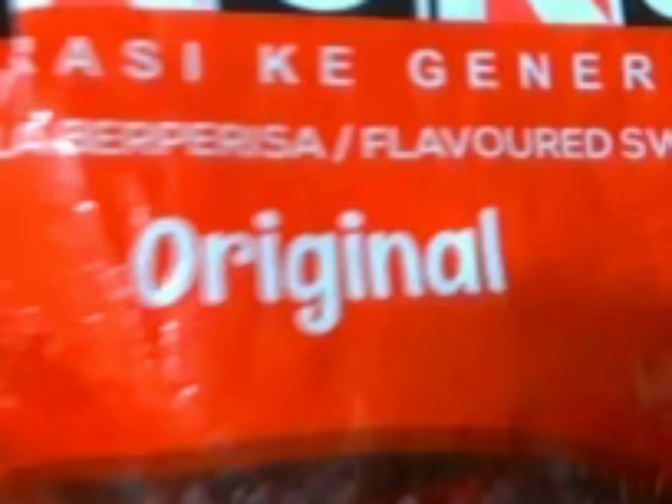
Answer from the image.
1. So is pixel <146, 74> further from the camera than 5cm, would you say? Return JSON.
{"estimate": true}
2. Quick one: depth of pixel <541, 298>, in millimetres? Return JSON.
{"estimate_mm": 89}
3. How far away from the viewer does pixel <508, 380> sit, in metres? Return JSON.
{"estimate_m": 0.09}
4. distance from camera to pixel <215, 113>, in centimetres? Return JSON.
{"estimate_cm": 8}
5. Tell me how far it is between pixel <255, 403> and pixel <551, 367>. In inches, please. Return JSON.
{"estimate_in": 1}
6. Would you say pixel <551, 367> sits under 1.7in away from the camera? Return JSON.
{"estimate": false}
